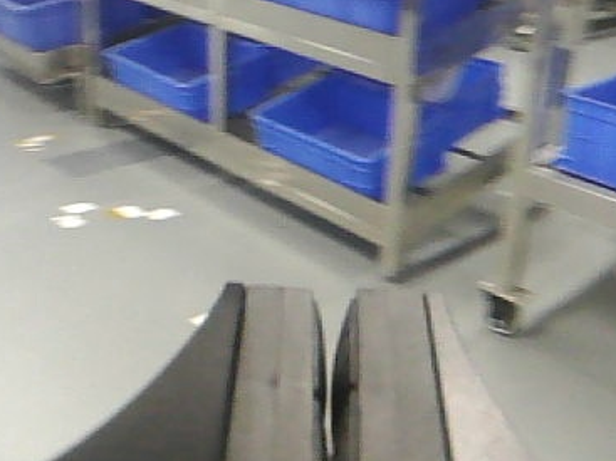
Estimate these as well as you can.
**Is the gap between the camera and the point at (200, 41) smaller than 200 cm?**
no

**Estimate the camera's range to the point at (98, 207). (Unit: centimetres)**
216 cm

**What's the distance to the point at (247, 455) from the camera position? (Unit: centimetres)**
8 cm

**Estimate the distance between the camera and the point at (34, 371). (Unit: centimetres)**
156 cm

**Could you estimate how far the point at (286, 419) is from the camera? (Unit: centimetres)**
9 cm

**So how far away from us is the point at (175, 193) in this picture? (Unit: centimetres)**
226 cm

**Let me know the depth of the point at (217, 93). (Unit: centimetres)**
225 cm

